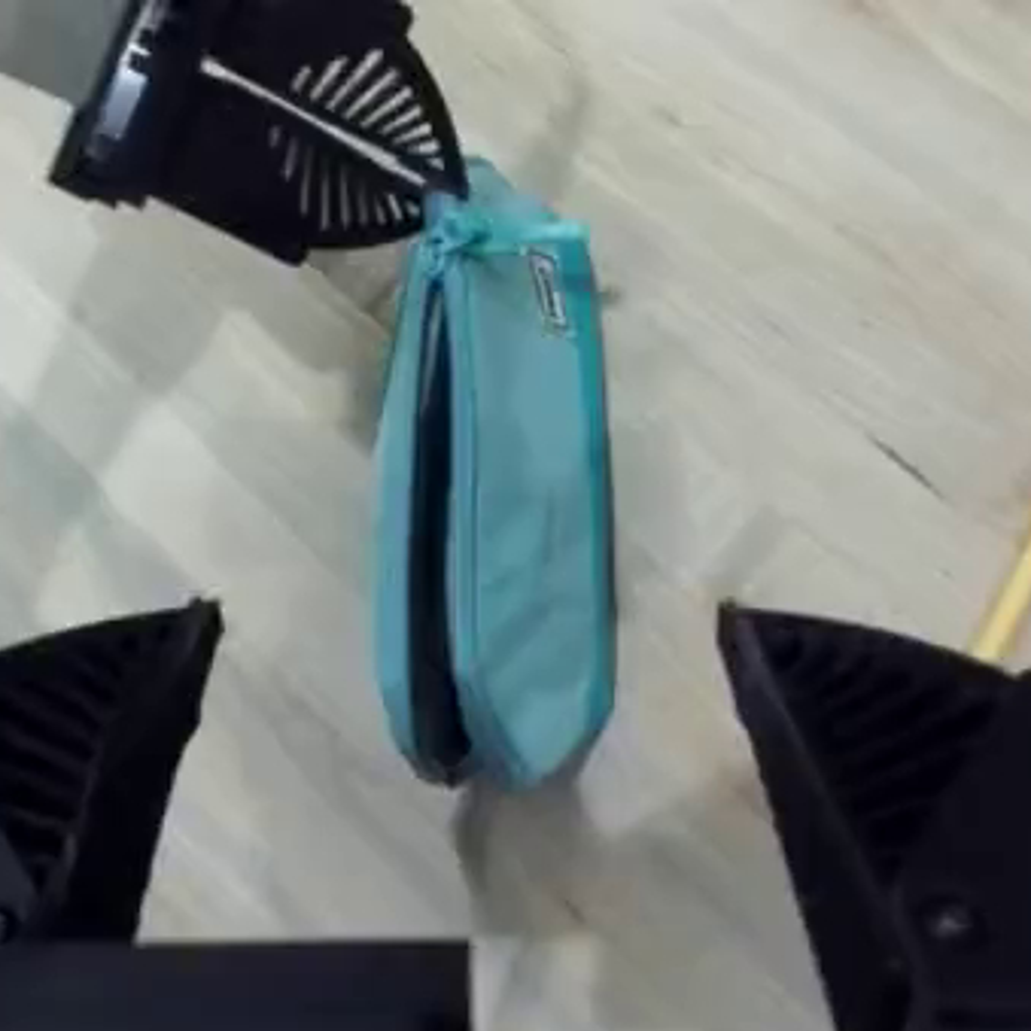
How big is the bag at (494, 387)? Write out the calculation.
Actual size ≈ 22.5 cm
Edge pixels: (494, 168), (494, 777)
Apparent size = 777 − 168 = 609 px
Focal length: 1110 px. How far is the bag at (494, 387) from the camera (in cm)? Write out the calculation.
Depth = focal length × actual size ÷ apparent size = 1110 × 22.5 ÷ 609 = 41.0 cm
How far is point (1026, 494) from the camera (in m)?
0.414
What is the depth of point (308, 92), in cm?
34.1
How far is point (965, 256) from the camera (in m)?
0.434
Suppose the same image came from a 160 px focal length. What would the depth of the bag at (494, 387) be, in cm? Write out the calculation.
Depth = focal length × actual size ÷ apparent size = 160 × 22.5 ÷ 609 = 5.9 cm
